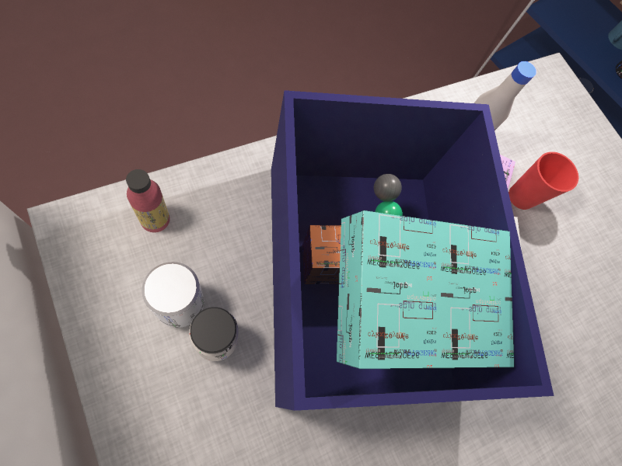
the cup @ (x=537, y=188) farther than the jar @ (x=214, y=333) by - 202mm.
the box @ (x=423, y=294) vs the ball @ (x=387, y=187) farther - The ball.
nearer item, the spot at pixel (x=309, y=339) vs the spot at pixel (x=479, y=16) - The spot at pixel (x=309, y=339).
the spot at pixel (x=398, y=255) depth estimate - 497mm.
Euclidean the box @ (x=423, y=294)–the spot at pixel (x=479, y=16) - 1848mm.
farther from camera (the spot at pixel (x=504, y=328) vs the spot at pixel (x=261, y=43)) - The spot at pixel (x=261, y=43).
